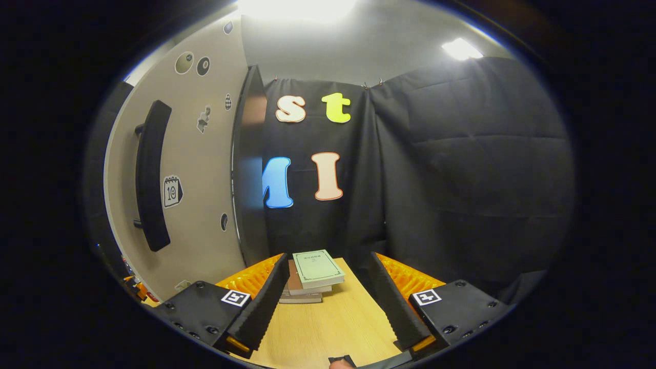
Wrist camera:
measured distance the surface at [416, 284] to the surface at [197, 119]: 13.1 inches
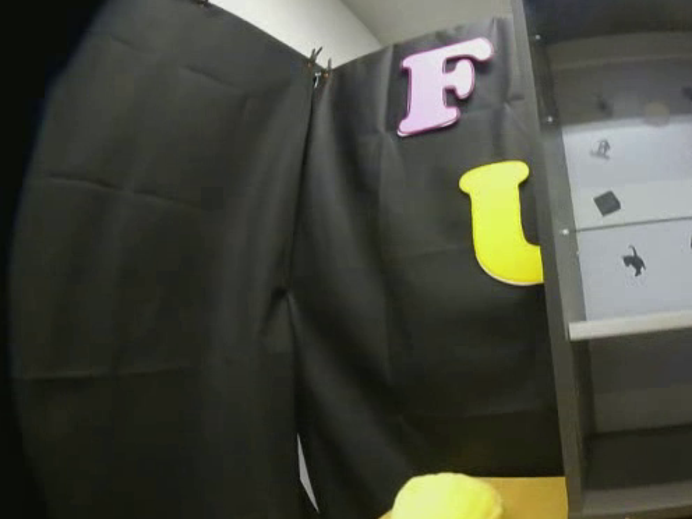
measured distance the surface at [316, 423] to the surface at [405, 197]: 26.8 inches
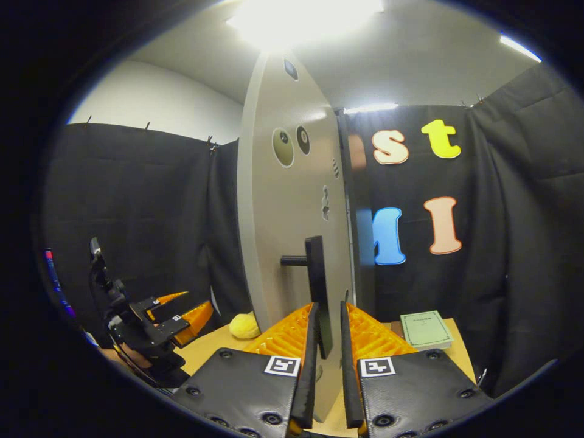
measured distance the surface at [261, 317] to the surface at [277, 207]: 3.6 inches
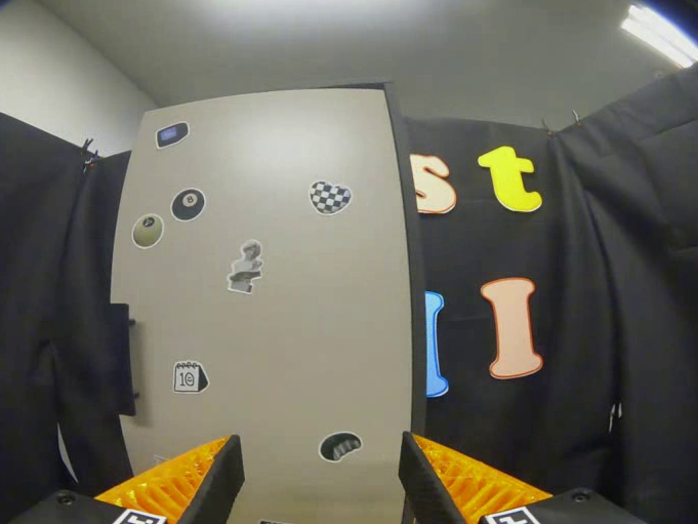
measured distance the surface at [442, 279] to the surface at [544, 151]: 26.1 inches
